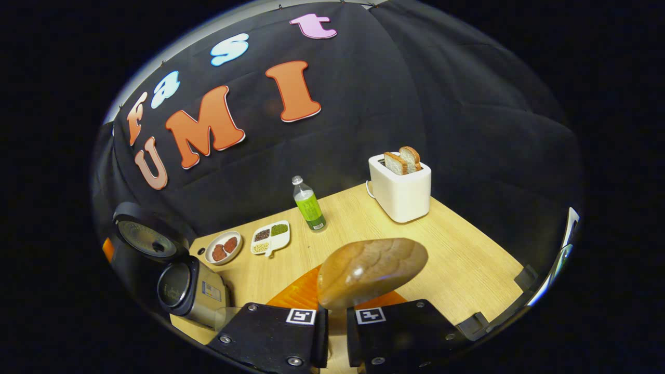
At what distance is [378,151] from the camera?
685 mm

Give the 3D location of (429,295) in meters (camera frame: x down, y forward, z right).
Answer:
(0.228, 0.214, 0.183)

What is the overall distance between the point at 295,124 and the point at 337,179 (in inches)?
12.46

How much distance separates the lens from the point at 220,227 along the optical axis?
69.0 centimetres

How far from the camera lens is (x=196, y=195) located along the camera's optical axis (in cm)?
57.9

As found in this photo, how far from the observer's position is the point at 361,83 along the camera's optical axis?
0.52 m

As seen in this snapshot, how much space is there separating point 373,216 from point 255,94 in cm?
64.5

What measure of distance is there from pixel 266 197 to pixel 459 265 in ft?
2.39

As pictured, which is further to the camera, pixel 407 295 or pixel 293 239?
pixel 293 239

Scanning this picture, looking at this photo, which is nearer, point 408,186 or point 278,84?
point 408,186

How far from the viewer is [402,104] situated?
59.0 cm

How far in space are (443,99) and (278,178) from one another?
795mm

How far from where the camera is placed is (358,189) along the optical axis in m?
0.67

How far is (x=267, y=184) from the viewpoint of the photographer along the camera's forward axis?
64.9 centimetres

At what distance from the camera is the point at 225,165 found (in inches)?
22.19

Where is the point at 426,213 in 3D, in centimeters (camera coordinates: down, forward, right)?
(7.2, 41.1, 26.1)

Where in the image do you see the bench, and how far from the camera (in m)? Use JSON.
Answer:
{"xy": [457, 259], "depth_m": 0.258}

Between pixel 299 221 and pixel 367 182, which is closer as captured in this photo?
pixel 299 221

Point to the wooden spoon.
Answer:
[371,270]
